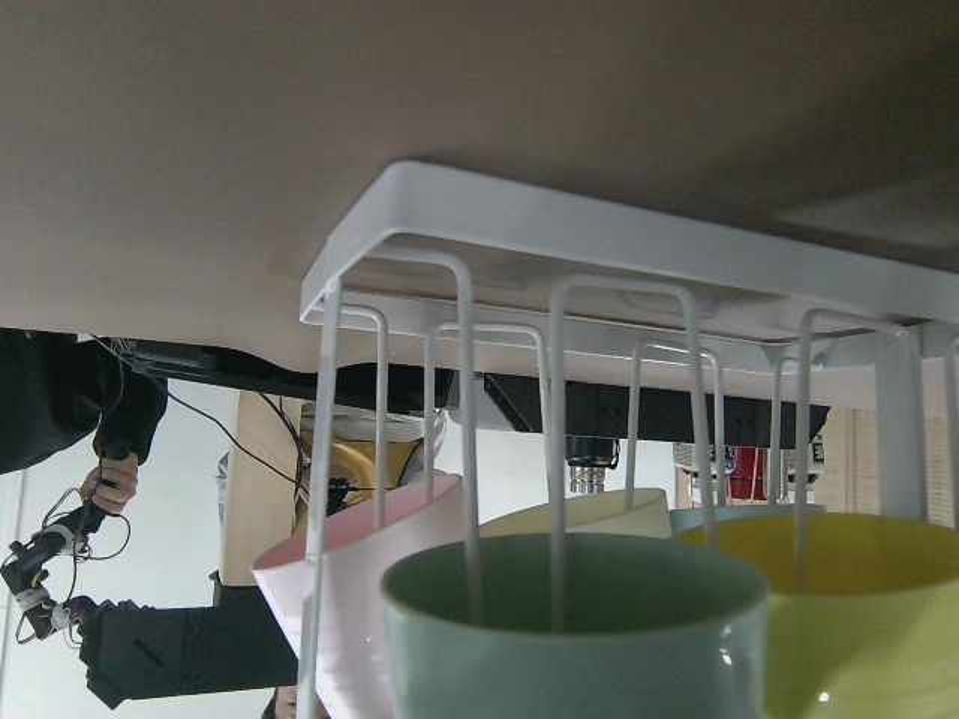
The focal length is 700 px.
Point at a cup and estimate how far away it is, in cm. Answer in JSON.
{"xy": [664, 635], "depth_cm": 11.4}
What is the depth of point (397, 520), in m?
0.218
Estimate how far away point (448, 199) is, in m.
0.145
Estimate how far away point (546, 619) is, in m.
0.175
